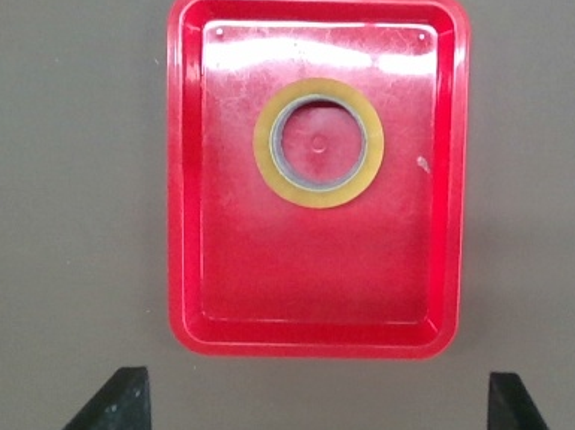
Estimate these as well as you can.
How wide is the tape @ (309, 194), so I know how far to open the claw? The physical width of the tape @ (309, 194) comes out to 11 centimetres.
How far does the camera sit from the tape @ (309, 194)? The tape @ (309, 194) sits 50 centimetres from the camera.
